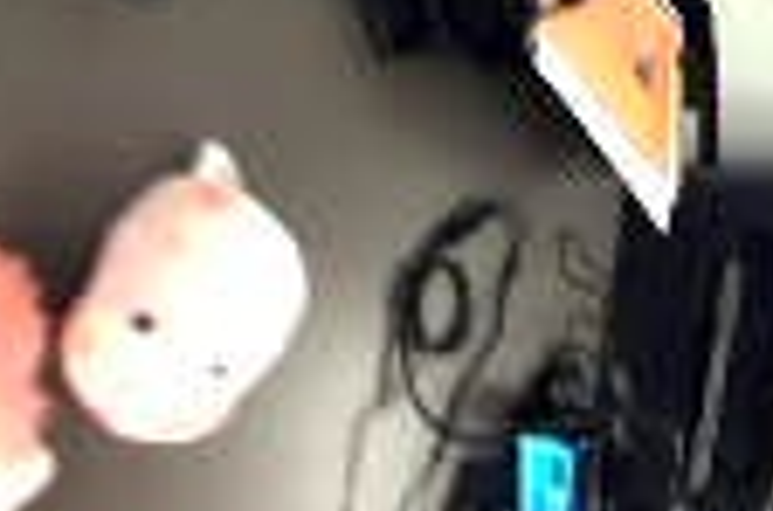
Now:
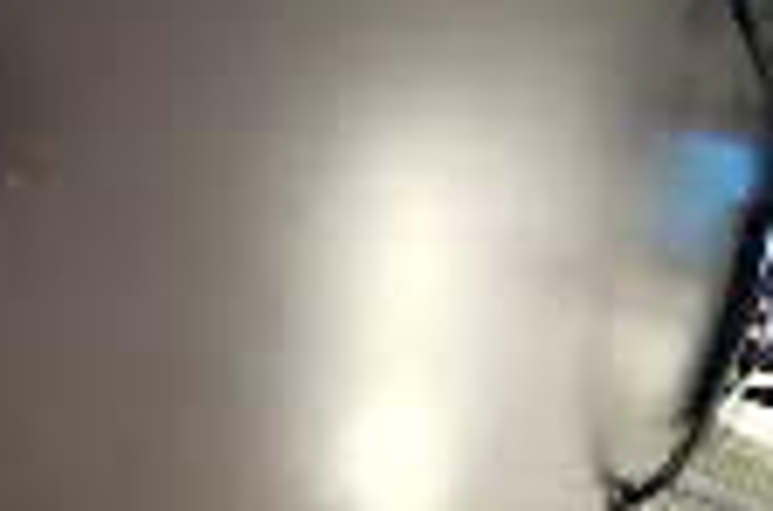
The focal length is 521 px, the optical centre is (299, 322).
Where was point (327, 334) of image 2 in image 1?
[185, 504]
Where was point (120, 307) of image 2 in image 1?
[135, 486]
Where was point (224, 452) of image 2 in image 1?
out of view
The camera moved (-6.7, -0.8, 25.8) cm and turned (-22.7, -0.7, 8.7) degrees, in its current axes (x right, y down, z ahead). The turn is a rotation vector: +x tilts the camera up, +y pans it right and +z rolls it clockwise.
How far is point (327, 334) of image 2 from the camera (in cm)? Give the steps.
Same point in image 1: (185, 504)
Lens distortion: too large to triangulate
Estimated depth ≈ 9.1 cm
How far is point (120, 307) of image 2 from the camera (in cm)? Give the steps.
Same point in image 1: (135, 486)
Lens distortion: too large to triangulate
Estimated depth ≈ 7.0 cm
